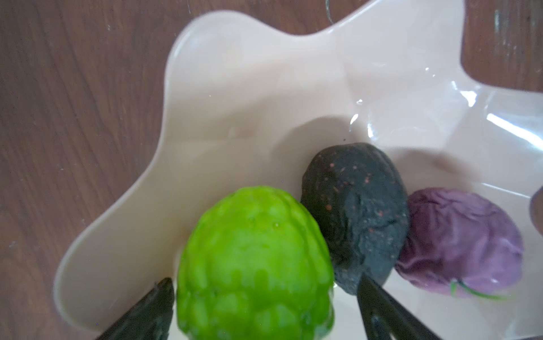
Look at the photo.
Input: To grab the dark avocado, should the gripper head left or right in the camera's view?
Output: right
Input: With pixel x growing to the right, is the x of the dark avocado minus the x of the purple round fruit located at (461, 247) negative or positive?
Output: negative
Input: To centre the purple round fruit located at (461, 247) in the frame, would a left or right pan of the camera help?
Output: right
